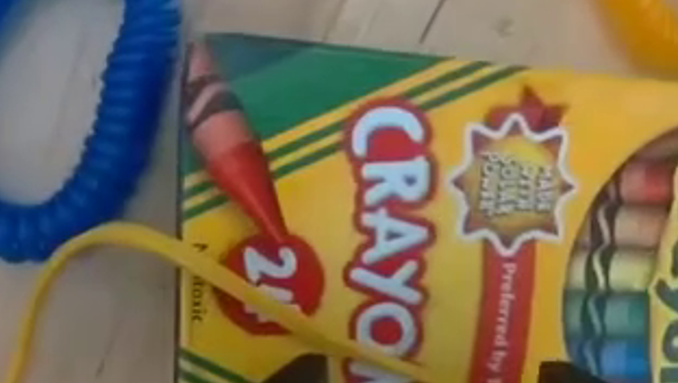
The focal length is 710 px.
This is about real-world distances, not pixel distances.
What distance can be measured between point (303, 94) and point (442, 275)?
3.3 centimetres

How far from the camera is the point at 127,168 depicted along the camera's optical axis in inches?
4.85

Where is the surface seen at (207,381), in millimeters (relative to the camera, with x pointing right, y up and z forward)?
(-19, -28, 101)

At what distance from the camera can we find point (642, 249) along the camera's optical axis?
4.28 inches

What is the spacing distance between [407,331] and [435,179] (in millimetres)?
23

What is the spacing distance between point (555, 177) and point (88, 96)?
7.9cm

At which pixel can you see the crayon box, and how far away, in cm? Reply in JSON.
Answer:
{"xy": [446, 273], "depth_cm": 10.3}

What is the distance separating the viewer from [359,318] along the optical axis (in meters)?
0.102

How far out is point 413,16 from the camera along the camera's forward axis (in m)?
0.134

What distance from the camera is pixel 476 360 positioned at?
10.4cm

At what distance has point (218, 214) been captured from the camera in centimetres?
10.0

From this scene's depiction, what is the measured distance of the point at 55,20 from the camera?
0.409 feet

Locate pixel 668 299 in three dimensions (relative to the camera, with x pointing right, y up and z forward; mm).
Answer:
(53, -17, 110)

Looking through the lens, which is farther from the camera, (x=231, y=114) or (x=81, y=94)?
(x=81, y=94)

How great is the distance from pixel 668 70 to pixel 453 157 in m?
0.065

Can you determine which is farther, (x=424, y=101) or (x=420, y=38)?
(x=420, y=38)

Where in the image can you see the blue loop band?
[33, 77]

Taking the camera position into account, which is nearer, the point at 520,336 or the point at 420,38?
the point at 520,336

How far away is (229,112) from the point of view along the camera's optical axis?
0.099 meters
